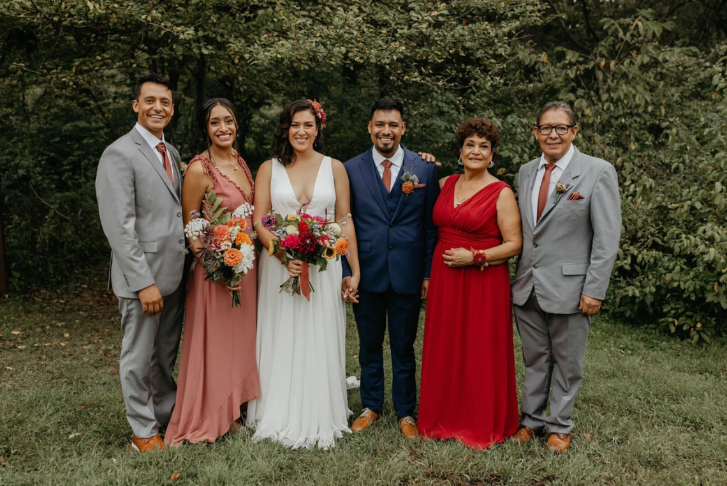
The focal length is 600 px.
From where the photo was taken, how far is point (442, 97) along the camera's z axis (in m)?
8.87

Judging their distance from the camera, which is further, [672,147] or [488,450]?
[672,147]

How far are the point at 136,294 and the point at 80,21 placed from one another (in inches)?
161

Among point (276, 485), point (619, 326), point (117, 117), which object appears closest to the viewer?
point (276, 485)

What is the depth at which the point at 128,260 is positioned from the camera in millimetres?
3812

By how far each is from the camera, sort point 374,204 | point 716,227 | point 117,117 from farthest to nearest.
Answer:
point 117,117
point 716,227
point 374,204

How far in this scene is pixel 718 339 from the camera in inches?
272

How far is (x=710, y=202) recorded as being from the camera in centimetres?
695

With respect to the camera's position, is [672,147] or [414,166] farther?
[672,147]

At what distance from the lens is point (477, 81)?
26.5 ft

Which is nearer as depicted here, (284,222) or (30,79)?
(284,222)

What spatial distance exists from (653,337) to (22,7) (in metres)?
8.14

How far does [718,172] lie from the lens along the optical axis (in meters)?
6.53

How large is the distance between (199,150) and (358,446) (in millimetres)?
7010

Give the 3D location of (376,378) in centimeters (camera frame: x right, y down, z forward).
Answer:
(10, 108, 474)

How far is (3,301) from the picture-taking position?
29.9ft

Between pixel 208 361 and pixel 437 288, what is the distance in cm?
172

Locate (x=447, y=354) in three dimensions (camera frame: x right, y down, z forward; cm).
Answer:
(62, 81, 434)

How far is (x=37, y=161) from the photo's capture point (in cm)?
1050

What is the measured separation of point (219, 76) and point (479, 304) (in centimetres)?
619

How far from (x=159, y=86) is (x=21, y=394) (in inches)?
123

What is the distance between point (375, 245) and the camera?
14.6 ft

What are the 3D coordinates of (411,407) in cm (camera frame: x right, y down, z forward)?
(38, 129, 467)
